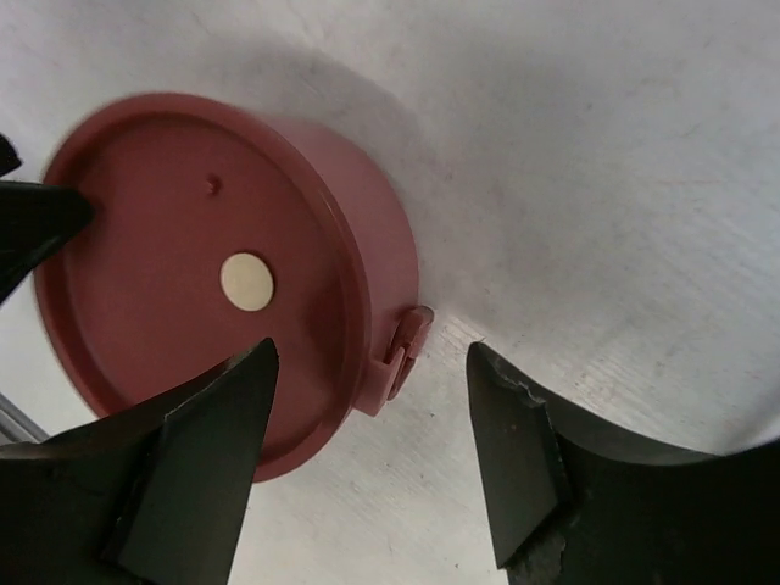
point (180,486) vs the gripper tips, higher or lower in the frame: lower
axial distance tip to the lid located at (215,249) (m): 0.039
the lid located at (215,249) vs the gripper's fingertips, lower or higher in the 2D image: higher
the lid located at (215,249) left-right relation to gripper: left
